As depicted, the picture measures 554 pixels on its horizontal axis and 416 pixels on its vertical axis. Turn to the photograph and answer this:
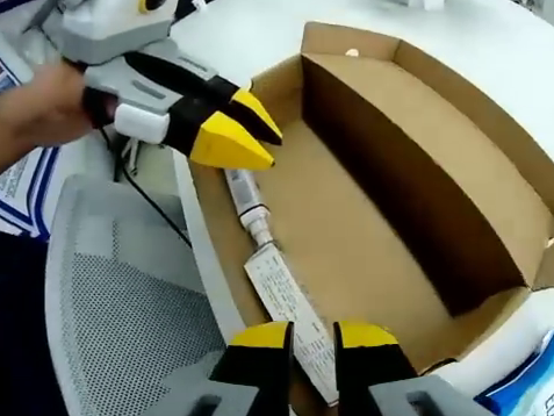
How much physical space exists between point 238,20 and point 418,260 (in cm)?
82.7

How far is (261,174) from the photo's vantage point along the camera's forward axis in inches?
11.16

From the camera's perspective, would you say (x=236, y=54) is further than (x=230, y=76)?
Yes

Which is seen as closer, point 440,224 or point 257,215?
point 440,224

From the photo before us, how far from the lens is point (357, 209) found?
22.5 cm

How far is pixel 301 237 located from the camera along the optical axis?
0.769ft

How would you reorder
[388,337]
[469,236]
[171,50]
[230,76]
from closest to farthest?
1. [388,337]
2. [469,236]
3. [171,50]
4. [230,76]

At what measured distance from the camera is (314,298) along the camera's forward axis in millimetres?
207

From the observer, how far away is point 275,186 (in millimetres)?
270

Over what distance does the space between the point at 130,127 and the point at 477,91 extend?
0.32 m

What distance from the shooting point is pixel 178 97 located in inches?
4.82

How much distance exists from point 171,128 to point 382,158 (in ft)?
0.54

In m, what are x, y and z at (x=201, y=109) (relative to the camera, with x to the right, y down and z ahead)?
(-0.044, -0.055, 0.126)

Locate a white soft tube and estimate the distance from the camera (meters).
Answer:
(245, 192), 0.246 meters

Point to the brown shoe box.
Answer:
[345,230]

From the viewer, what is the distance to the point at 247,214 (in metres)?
0.23

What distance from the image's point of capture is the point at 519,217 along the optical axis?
11.0 cm

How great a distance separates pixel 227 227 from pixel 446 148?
0.19m

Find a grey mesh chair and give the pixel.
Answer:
(112, 323)

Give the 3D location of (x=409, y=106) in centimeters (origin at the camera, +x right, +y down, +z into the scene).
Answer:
(11.2, -9.1, 17.7)
